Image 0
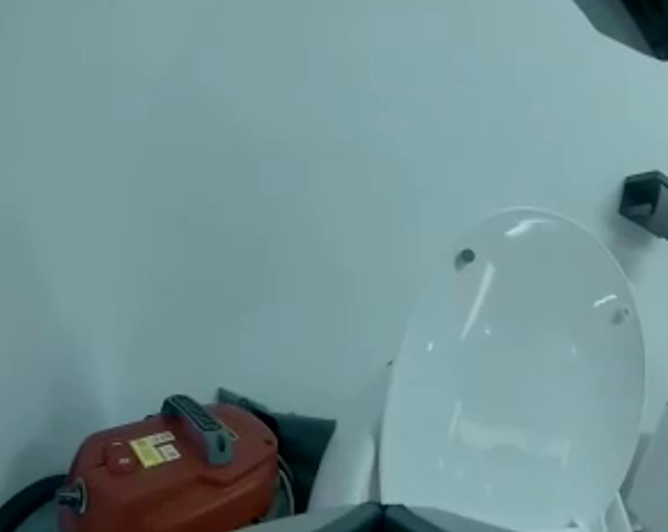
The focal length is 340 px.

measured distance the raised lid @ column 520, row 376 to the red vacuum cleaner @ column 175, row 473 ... 17 inches
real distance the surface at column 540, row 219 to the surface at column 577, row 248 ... 3 inches
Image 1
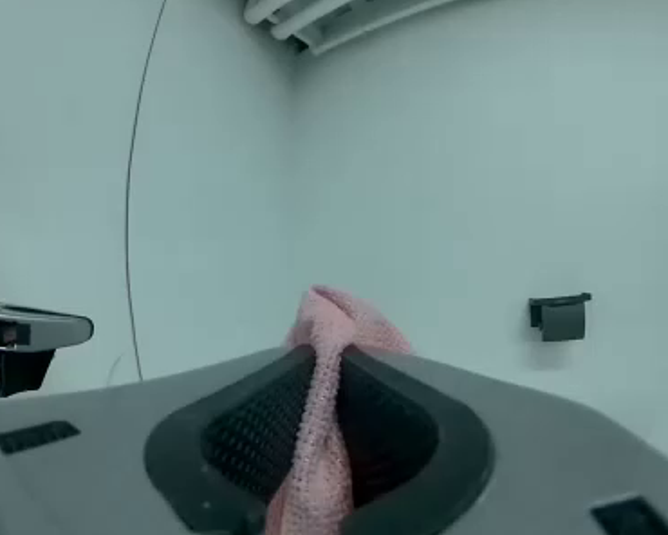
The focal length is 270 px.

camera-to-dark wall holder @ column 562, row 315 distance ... 27 inches
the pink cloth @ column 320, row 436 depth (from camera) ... 4 inches
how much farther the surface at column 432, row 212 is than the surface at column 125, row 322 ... 11 inches
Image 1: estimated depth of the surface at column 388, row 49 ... 45 inches
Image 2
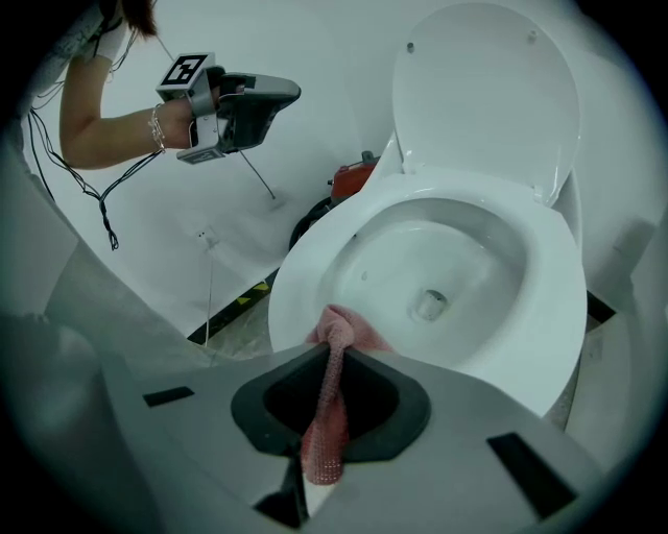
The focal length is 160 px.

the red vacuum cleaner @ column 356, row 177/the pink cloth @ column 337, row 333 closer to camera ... The pink cloth
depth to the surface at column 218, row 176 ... 19 inches
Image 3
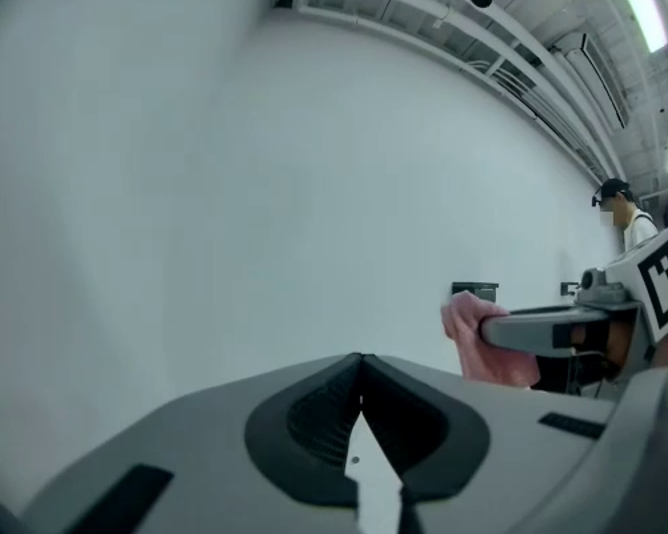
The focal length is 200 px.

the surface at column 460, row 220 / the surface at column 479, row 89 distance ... 44 inches
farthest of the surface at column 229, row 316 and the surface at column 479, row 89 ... The surface at column 479, row 89
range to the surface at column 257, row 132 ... 26 inches
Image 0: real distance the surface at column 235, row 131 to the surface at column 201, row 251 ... 10 inches
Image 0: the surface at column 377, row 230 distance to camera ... 27 inches
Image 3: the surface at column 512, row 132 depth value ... 36 inches
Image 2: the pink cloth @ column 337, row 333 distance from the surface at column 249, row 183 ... 28 inches
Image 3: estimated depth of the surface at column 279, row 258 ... 25 inches
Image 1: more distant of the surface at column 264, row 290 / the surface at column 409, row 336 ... The surface at column 264, row 290
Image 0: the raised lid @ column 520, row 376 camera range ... 14 inches
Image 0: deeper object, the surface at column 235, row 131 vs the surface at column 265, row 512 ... The surface at column 235, row 131
